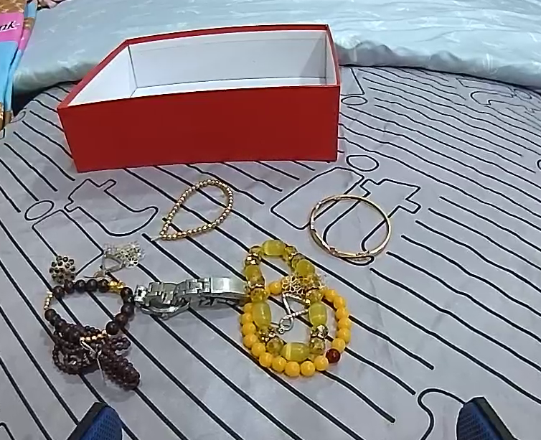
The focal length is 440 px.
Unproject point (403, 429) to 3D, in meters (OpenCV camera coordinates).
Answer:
(0.063, 0.097, 0.186)

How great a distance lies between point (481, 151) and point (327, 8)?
14.58 inches

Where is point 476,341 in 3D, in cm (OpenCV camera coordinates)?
(11.4, 6.4, 21.9)

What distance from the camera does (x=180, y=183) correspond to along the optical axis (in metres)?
0.34

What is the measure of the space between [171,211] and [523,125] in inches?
13.94

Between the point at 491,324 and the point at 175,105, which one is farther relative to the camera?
the point at 175,105

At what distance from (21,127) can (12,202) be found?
16.7 centimetres

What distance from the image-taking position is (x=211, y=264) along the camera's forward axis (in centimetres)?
27.6

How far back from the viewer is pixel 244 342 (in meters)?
0.23

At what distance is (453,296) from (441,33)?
439 millimetres

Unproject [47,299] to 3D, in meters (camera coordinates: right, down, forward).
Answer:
(-0.142, 0.046, 0.255)

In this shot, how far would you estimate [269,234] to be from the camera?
0.963ft

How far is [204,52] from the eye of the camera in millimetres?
473

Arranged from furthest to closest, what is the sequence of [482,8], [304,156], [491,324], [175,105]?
[482,8]
[304,156]
[175,105]
[491,324]

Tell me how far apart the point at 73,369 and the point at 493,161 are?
354mm

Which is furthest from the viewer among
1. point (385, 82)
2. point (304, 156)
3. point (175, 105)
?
point (385, 82)

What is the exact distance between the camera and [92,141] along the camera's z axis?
1.145ft

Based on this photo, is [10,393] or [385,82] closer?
[10,393]

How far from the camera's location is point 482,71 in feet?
1.60

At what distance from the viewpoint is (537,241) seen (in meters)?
0.27

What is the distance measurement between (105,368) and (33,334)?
6.7 centimetres

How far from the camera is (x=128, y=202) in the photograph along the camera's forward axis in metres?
0.33

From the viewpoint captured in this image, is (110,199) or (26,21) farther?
(26,21)
